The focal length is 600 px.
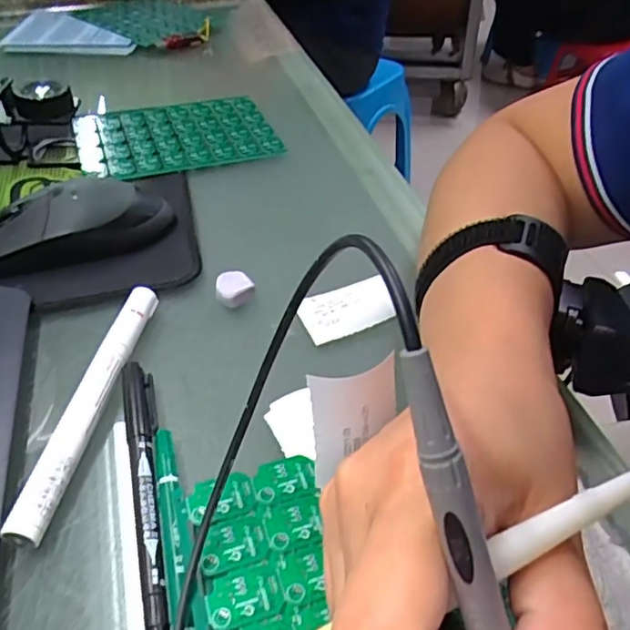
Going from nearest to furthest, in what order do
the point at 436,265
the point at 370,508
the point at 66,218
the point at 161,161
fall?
the point at 370,508
the point at 436,265
the point at 66,218
the point at 161,161

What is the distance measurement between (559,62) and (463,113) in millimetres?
489

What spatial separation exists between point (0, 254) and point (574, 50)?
238.4 cm

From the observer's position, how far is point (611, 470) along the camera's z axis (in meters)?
0.267

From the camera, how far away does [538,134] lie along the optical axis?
13.30 inches

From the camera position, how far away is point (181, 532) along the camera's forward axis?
22.6 centimetres

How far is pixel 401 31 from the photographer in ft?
6.284

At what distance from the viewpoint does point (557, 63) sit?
2.317 meters

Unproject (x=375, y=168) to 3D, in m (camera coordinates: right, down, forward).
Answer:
(0.047, -0.113, 0.463)

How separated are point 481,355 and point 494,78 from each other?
245.1 centimetres

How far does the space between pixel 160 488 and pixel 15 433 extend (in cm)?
8.0

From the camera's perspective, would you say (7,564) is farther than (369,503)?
Yes

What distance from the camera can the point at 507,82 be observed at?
238.7cm

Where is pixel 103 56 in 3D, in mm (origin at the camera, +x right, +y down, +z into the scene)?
(-224, -273, 636)

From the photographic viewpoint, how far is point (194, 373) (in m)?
0.304

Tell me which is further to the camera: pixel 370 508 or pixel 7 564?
pixel 7 564

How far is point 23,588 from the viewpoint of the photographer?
0.740 feet

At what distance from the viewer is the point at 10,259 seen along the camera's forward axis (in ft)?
1.161

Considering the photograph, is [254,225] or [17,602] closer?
[17,602]

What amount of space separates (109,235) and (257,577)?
0.767ft

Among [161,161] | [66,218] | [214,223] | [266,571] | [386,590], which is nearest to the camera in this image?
[386,590]

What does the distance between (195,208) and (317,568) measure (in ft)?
0.896

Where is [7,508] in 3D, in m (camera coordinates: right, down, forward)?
(-0.124, 0.078, 0.242)
